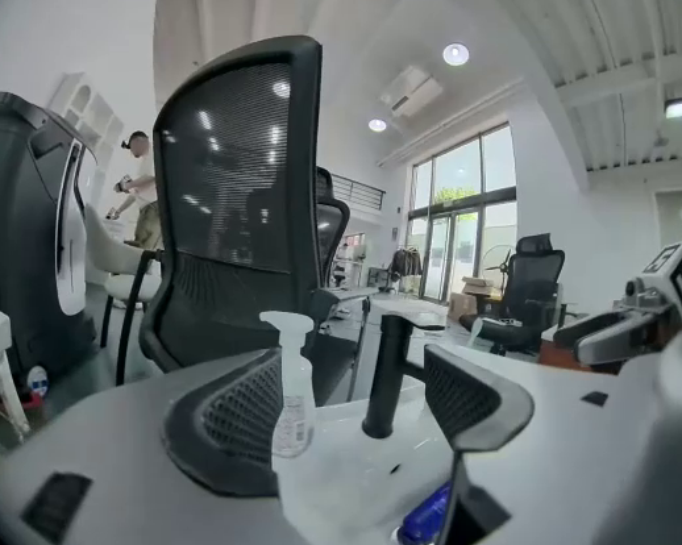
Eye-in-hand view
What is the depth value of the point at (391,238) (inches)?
About 239.7 inches.
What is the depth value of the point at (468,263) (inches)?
About 155.0 inches.
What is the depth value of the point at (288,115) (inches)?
About 7.3 inches.
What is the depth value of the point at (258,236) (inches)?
About 10.7 inches.
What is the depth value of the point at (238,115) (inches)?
About 8.2 inches.
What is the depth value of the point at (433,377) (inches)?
About 3.1 inches.
